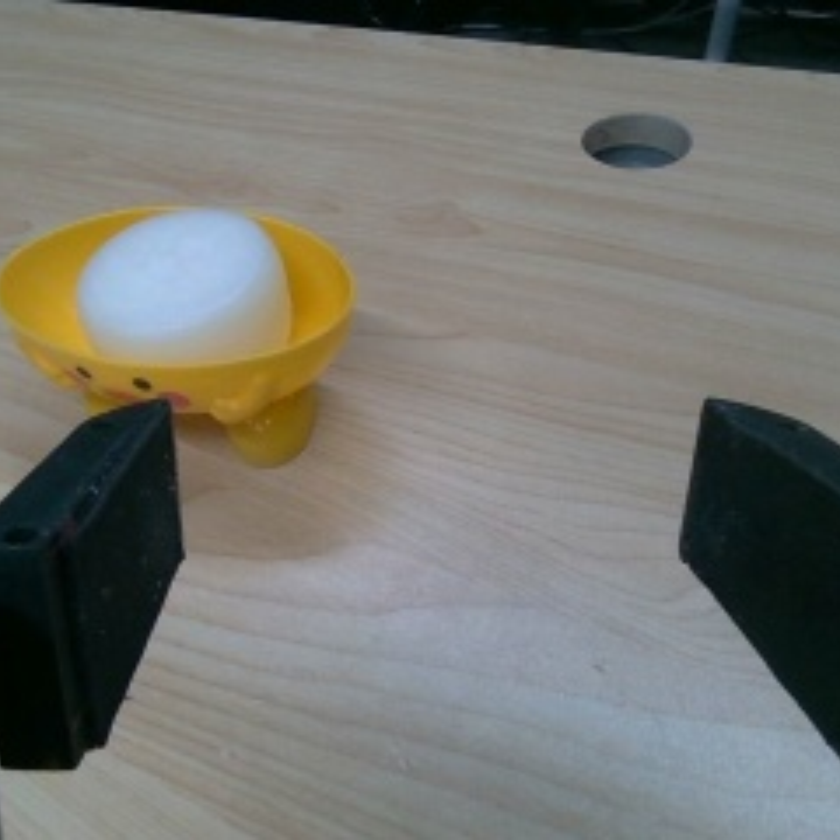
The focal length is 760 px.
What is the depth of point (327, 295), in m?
0.242
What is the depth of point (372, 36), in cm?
46.9
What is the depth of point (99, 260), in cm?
23.8
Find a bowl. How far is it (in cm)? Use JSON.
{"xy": [208, 358], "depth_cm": 22.3}
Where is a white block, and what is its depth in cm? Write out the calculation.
Pixel: (187, 285)
Endpoints: (80, 299), (285, 276)
Size in the image = √((285 - 80)² + (299 - 276)²) = 206 px
Physical size ≈ 6.3 cm
Distance = focal length × physical size / size in the image = 760 × 6.3 / 206 = 23.2 cm
